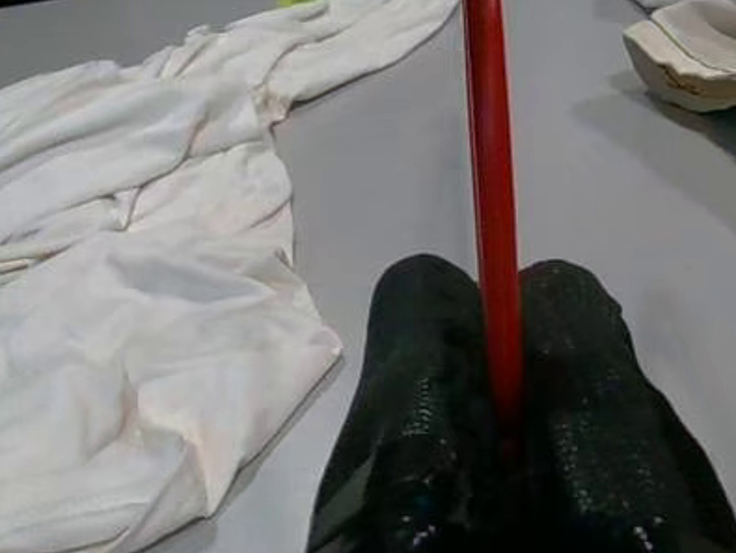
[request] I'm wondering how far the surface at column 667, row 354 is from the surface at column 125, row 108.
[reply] Around 27.3 cm
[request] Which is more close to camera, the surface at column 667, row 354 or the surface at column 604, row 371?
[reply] The surface at column 604, row 371
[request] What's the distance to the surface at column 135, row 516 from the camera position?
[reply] Around 20.5 cm
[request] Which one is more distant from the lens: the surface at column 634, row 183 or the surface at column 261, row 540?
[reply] The surface at column 634, row 183
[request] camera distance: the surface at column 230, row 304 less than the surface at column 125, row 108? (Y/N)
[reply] Y
